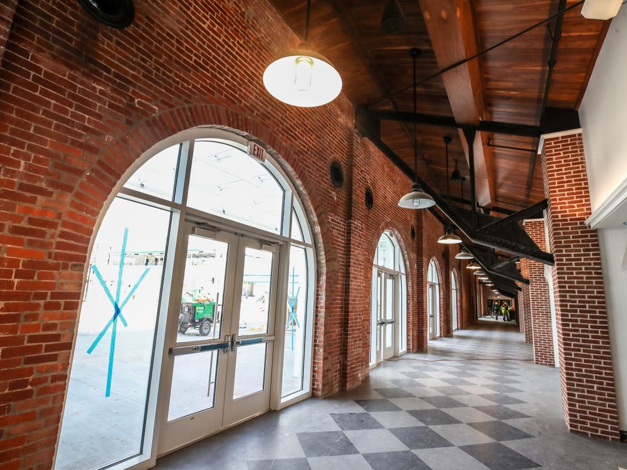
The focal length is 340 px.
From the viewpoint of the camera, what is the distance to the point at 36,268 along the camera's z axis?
6.86 ft

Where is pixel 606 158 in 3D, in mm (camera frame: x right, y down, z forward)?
(3234, -850, 3736)

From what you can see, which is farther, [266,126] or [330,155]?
[330,155]

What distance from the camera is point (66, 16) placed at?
89.8 inches

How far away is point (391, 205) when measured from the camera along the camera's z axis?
778 cm

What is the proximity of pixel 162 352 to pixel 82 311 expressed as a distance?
2.55ft

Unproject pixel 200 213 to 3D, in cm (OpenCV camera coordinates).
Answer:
(-113, -21, 345)

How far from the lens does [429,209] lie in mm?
11111

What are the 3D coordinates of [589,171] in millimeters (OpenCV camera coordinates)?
(3534, -810, 4328)

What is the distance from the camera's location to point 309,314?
501 centimetres

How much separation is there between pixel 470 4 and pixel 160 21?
3.07m

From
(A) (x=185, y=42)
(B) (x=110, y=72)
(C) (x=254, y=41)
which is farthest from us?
(C) (x=254, y=41)

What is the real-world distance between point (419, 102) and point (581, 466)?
209 inches

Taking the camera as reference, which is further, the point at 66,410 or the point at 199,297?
the point at 199,297

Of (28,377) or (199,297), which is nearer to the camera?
(28,377)

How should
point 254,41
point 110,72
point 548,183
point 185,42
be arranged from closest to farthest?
point 110,72
point 185,42
point 254,41
point 548,183

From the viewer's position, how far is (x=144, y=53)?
2.77 metres

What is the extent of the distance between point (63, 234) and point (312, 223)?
3191mm

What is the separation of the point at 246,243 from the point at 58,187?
83.7 inches

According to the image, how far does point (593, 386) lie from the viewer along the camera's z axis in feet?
13.1

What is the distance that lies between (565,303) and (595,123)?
7.24 ft

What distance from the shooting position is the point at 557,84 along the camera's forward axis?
4.31 metres

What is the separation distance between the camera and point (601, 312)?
406cm
